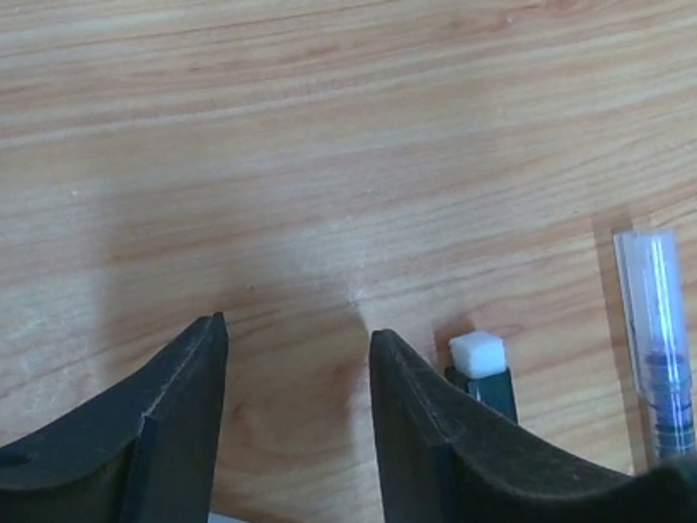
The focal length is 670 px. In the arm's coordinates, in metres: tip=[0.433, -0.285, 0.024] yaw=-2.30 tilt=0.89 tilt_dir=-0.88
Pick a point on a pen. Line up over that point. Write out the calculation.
Pen: pixel (648, 259)
Going straight down, the gripper lands at: (289, 335)
Error right in the picture ≈ 0.086 m
Error up in the picture ≈ 0.019 m
Picture right, in the arm's axes = (cos(yaw), sin(yaw)) = (cos(-2.30), sin(-2.30)) = (-0.666, -0.746)
Picture up, in the arm's axes = (-sin(yaw), cos(yaw)) = (0.746, -0.666)
Move = error right * picture right + error up * picture up = 0.086 * (-0.666, -0.746) + 0.019 * (0.746, -0.666) = (-0.043, -0.077) m
Target = tip + move = (0.433, -0.285) + (-0.043, -0.077) = (0.390, -0.362) m
Length of the move = sqrt((-0.043)^2 + (-0.077)^2) = 0.088 m
Lined up to begin with (within 0.02 m)? 0.088 >= 0.02, so no
